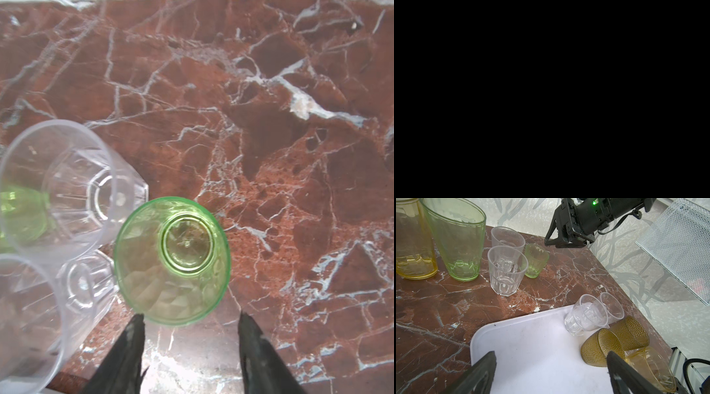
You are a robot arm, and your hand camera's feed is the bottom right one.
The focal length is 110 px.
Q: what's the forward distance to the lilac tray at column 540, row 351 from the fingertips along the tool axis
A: About 11 cm
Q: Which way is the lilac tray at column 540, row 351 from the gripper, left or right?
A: Left
